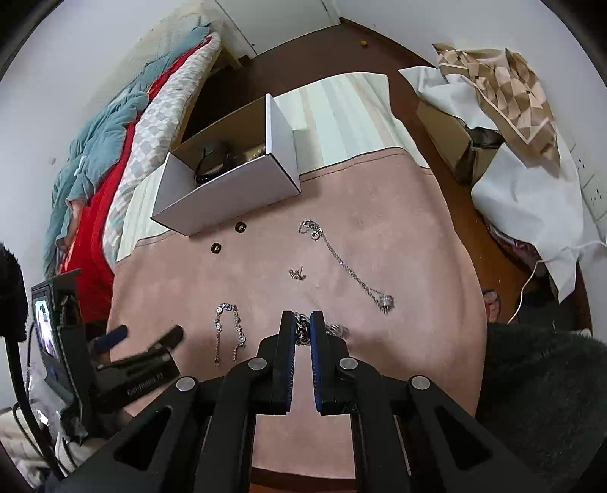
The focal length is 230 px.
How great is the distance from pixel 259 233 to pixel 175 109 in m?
0.751

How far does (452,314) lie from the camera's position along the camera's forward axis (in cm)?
16.0

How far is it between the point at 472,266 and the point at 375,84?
1.082 ft

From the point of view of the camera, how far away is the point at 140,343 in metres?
0.294

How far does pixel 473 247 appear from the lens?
530 mm

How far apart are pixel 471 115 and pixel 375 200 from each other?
570mm

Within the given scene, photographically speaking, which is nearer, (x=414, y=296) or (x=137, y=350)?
(x=414, y=296)

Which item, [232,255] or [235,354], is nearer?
[235,354]

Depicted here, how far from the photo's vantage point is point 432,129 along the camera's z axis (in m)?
0.570

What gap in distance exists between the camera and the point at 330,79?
0.313 metres

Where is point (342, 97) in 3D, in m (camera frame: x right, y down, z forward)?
(0.060, -0.237, 0.284)

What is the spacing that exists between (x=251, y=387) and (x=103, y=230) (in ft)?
1.943

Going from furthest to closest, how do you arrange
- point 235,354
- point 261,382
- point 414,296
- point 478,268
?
point 478,268
point 235,354
point 414,296
point 261,382

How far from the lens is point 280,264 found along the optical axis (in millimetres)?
236

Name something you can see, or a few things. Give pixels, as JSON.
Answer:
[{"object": "heavy chain", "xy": [334, 329]}]

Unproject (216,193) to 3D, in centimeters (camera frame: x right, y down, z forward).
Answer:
(-9.2, -6.8, 23.3)

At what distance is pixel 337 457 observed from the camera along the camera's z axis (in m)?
0.153

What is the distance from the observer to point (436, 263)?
6.98 inches
